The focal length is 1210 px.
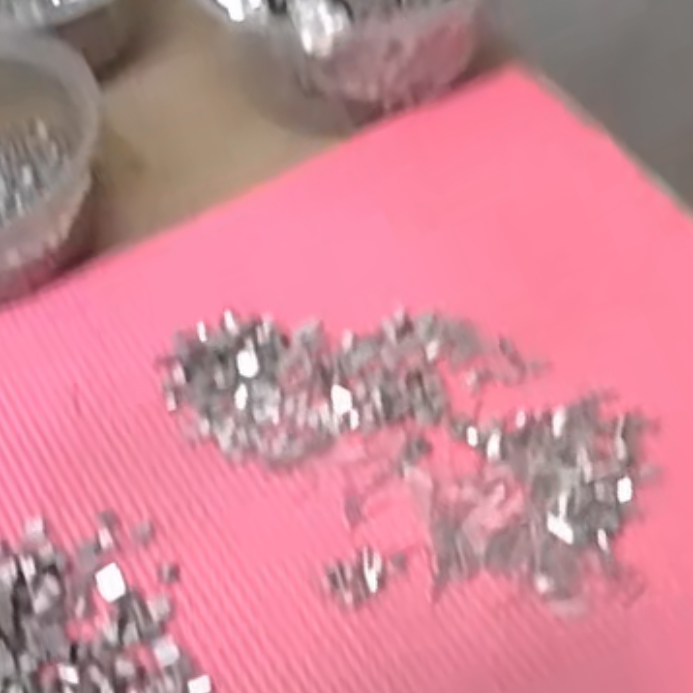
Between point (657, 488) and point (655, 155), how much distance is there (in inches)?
31.71

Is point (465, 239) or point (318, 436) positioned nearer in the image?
point (318, 436)

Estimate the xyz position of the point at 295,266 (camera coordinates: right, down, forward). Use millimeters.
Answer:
(-19, -29, 441)

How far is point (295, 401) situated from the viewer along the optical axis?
0.405 m

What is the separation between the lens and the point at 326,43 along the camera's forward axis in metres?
0.458

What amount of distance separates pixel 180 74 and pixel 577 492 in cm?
27.6

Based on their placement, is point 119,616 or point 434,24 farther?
point 434,24

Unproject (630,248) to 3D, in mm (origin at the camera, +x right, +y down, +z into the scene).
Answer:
(101, -35, 435)

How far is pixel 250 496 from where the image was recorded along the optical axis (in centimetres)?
38.6

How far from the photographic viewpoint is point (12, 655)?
351 mm

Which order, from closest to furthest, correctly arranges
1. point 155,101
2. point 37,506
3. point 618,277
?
point 37,506
point 618,277
point 155,101

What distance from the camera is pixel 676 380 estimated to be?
0.399m

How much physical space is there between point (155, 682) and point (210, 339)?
0.124 meters

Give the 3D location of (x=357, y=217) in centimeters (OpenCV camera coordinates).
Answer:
(0.4, -4.8, 45.2)

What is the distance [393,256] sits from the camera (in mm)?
440

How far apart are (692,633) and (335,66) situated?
0.248 meters

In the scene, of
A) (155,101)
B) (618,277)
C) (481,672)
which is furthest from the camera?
(155,101)

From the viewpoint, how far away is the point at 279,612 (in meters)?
0.361

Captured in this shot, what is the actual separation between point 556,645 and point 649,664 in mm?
26

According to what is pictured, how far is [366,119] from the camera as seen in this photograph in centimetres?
49.5

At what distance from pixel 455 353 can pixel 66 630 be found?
0.155 metres

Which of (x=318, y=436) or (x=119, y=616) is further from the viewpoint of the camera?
(x=318, y=436)

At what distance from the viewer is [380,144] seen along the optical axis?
480 mm
